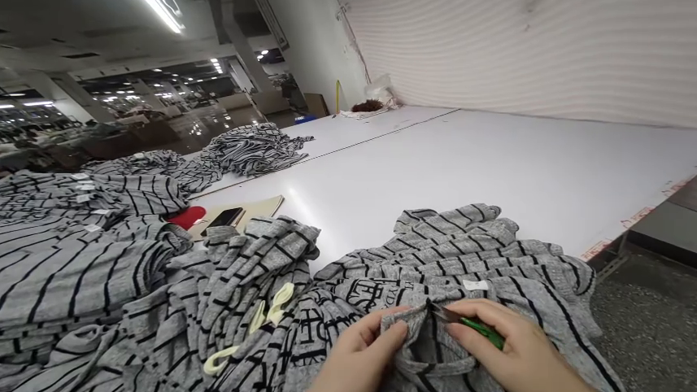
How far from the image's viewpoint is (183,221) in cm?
116.2

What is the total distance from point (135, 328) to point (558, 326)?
1.706ft

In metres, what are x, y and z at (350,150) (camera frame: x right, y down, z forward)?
(0.022, -0.367, 1.490)

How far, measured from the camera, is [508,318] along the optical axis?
237mm

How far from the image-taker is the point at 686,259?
3.582 ft

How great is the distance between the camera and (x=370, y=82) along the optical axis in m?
2.215

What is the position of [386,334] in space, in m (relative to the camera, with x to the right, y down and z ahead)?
(0.041, 0.181, 0.273)

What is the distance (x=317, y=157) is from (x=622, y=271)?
178.7 centimetres

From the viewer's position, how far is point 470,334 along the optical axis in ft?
0.799

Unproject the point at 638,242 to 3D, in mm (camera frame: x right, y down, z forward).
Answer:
(1618, 354, 1222)

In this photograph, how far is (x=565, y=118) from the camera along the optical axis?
963 millimetres

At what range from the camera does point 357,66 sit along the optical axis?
220.9 centimetres

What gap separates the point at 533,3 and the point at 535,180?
101.1cm

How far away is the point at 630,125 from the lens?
841 mm

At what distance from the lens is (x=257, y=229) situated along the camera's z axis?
0.453 metres
